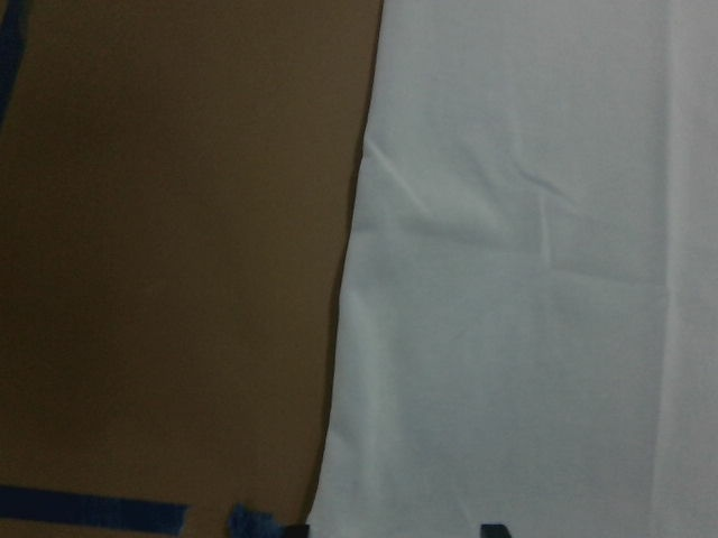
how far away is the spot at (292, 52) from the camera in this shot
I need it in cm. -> Around 21.0 centimetres
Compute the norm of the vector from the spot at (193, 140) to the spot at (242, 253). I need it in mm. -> Around 47 millimetres
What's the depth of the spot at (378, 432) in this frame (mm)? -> Around 194 millimetres
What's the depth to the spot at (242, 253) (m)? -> Around 0.195 metres
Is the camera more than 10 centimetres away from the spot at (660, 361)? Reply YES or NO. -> YES
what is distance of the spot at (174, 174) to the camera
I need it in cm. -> Around 19.4 centimetres
